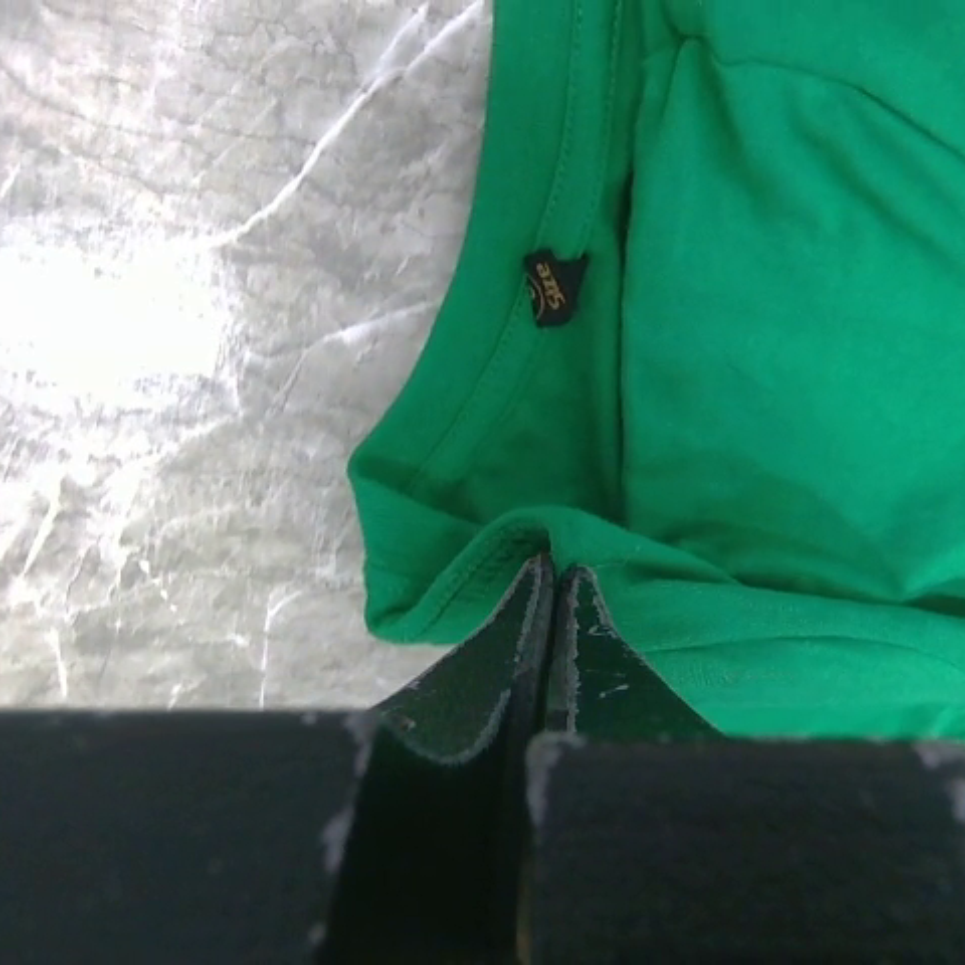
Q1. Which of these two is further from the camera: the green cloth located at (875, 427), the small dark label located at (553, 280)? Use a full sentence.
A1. Between the green cloth located at (875, 427) and the small dark label located at (553, 280), the more distant from the lens is the green cloth.

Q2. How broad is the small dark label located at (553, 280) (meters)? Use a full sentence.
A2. The real width of the small dark label located at (553, 280) is roughly 0.012 m.

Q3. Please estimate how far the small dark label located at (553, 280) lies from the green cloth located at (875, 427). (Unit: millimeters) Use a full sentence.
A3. The actual distance between the small dark label located at (553, 280) and the green cloth located at (875, 427) is close to 106 mm.

